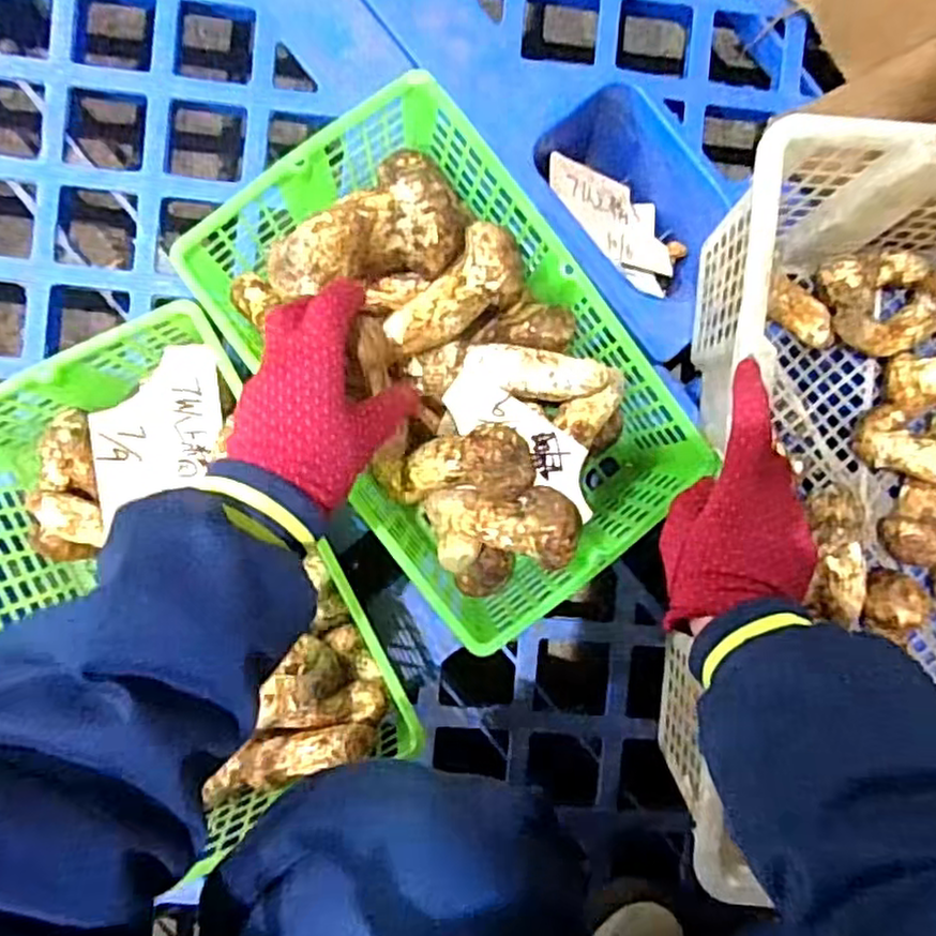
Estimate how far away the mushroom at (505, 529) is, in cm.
50.7
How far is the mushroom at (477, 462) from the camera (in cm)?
50.4
